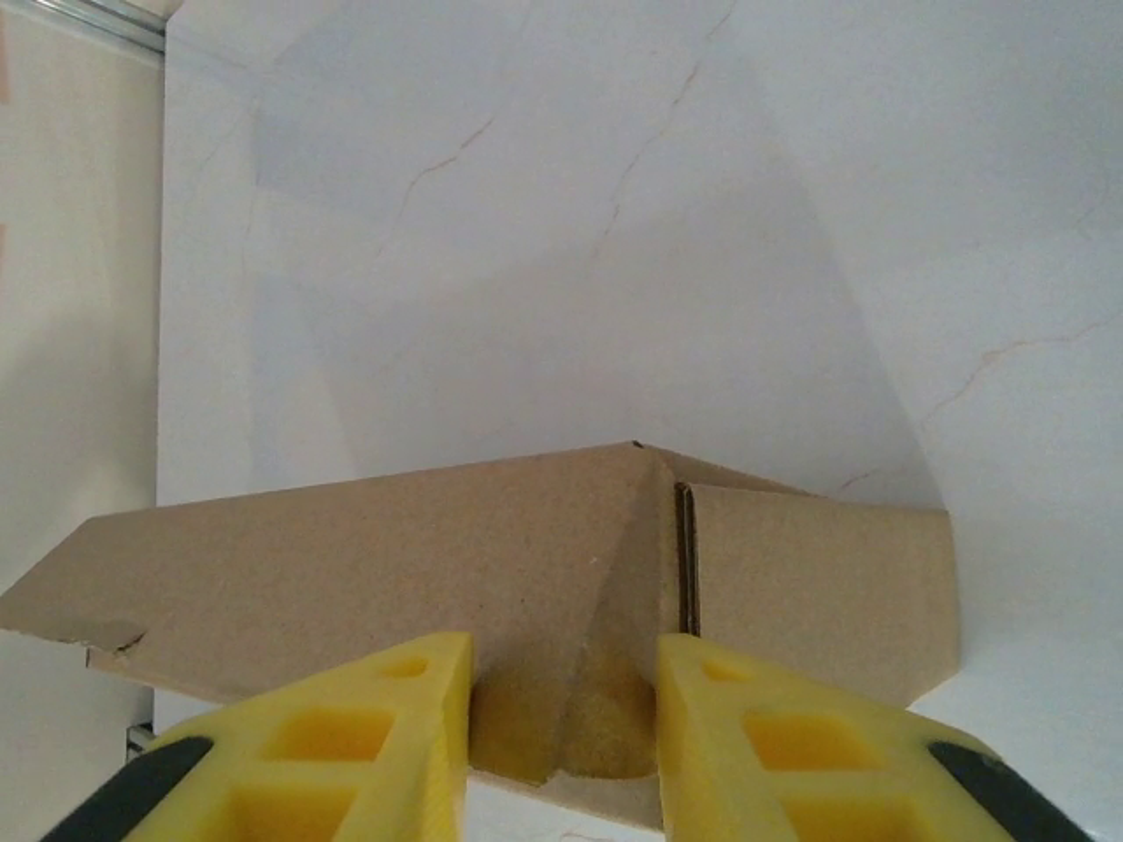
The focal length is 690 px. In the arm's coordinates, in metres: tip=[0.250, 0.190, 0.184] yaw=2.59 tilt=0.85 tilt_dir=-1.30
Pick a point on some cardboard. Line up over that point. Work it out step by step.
Cardboard: pixel (579, 553)
Spot straight below the gripper: (573, 665)
Offset right in the picture ~ -0.008 m
Offset up in the picture ~ 0.014 m
Picture right, in the arm's axes = (cos(yaw), sin(yaw)) = (cos(2.59), sin(2.59)) = (-0.852, 0.524)
Picture up, in the arm's axes = (-sin(yaw), cos(yaw)) = (-0.524, -0.852)
Move = offset right * picture right + offset up * picture up = -0.008 * (-0.852, 0.524) + 0.014 * (-0.524, -0.852) = (-0.001, -0.016) m
New position = tip + move = (0.250, 0.190) + (-0.001, -0.016) = (0.249, 0.174) m
Length of the move = sqrt((-0.001)**2 + (-0.016)**2) = 0.016 m
Lined up to begin with (within 0.02 m)? 0.016 < 0.02, so yes
